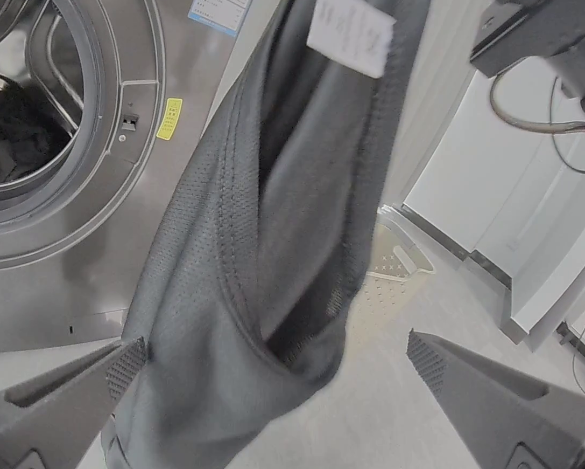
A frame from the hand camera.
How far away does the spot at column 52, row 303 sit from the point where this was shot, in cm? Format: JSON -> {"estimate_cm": 35.0}
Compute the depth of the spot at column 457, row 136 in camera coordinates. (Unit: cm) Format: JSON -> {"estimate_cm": 203.4}
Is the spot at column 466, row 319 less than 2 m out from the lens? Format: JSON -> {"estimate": true}
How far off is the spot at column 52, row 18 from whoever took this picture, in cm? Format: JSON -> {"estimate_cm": 28.8}
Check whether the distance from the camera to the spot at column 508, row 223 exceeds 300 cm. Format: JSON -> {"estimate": false}
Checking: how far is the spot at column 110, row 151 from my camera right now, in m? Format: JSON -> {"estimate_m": 0.285}
